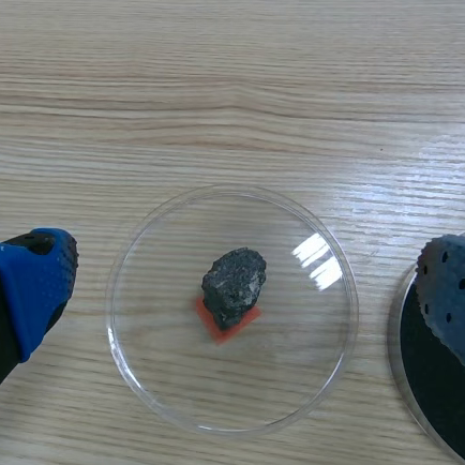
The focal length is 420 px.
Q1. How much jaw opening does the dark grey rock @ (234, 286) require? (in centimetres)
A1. around 2.9 centimetres

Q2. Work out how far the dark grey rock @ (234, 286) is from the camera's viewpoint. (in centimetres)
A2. around 15.0 centimetres

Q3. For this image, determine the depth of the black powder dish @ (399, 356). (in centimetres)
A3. around 15.4 centimetres

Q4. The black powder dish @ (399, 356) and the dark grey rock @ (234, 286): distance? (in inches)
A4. around 2.6 inches

